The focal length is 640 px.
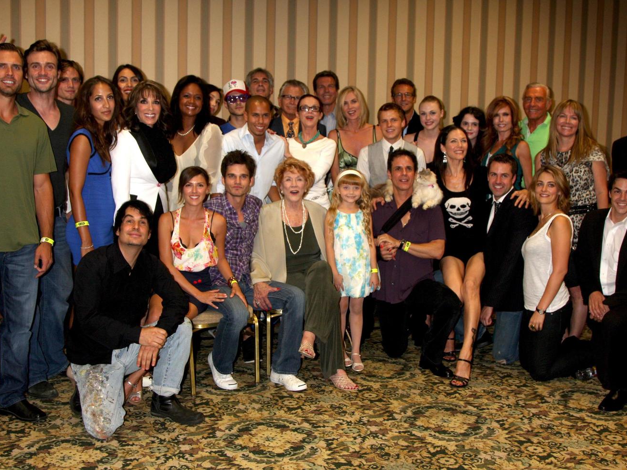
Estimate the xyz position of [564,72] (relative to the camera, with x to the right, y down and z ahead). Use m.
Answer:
(2.87, -1.86, 7.26)

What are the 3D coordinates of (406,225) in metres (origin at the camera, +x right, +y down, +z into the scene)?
(0.59, -0.06, 4.00)

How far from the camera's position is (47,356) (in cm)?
346

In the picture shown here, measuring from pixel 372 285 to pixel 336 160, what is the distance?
39.9 inches

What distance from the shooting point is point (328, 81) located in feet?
16.8

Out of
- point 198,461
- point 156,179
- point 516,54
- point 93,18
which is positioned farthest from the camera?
point 516,54

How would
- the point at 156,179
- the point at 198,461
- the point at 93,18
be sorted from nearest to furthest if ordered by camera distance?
the point at 198,461 < the point at 156,179 < the point at 93,18

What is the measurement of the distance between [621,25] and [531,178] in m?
4.15

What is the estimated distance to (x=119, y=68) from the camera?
4.40 metres

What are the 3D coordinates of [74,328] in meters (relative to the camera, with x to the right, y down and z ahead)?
(-1.08, 0.42, 2.88)

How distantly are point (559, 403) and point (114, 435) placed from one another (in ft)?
7.24

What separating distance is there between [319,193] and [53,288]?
1766 millimetres

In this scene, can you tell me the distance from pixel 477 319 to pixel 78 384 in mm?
2260

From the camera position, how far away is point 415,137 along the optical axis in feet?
15.3

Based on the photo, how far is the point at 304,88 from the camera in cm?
491

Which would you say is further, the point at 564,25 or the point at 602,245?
the point at 564,25

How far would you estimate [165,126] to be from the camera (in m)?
3.71

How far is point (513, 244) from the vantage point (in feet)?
12.7

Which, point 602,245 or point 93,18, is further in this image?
point 93,18

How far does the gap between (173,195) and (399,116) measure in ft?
5.26

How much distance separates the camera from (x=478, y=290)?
3.89 m

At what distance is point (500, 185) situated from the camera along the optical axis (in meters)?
3.93

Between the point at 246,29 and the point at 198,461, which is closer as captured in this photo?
the point at 198,461
